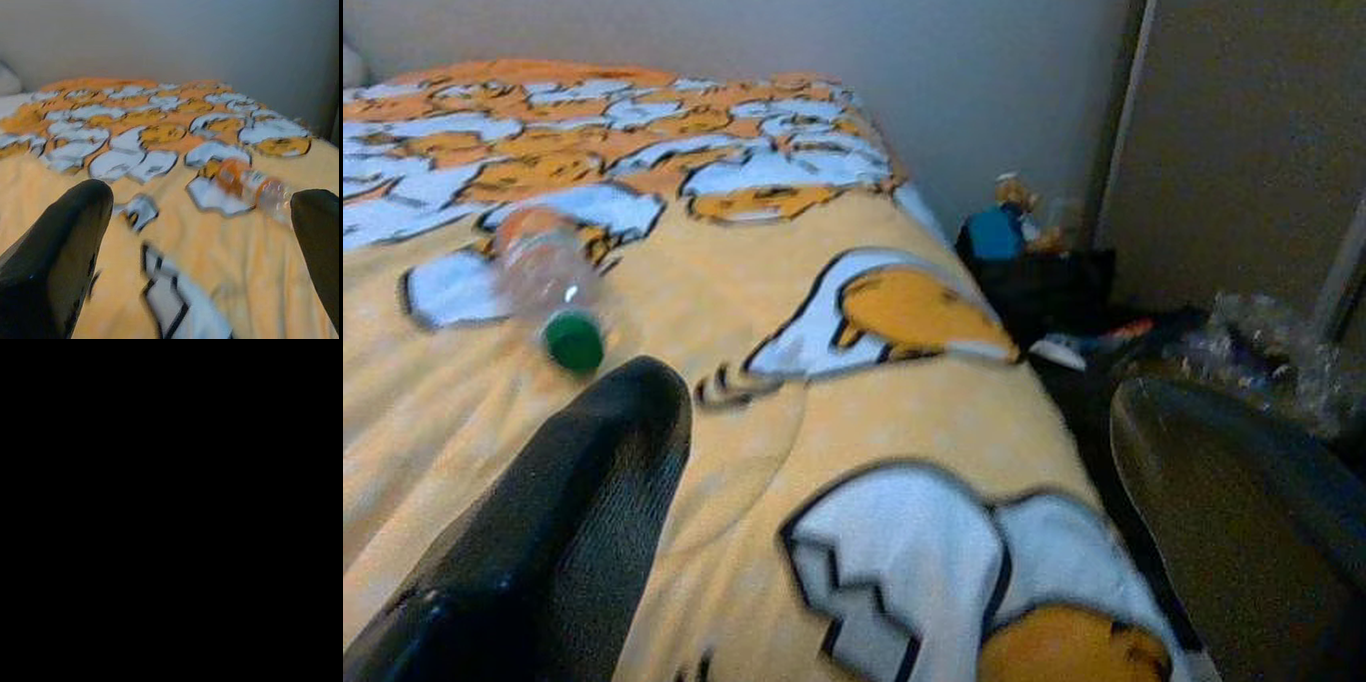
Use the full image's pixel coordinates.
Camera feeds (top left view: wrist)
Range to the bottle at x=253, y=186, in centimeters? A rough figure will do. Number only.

40

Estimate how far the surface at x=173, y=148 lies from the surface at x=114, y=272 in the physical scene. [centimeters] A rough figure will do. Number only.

37

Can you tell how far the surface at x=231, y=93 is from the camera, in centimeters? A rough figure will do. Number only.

104

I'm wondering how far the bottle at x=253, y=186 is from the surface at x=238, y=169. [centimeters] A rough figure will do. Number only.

4

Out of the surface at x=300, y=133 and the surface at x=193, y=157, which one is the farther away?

surface at x=300, y=133

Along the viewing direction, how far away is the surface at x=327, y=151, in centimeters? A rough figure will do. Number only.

56

